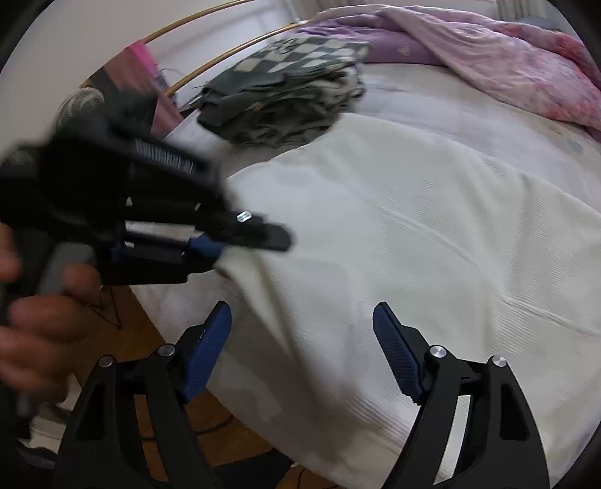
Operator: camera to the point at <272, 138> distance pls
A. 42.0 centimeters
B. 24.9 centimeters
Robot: A
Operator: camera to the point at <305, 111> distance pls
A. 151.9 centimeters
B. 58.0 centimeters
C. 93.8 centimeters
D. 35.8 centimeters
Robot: D
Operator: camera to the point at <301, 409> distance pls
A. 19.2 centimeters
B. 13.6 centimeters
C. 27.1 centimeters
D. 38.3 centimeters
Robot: A
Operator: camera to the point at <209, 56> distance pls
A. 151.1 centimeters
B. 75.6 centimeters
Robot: A
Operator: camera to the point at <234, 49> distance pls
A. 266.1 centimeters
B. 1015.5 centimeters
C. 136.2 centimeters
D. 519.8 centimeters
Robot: C
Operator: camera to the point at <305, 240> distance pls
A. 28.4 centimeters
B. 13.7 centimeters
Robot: A
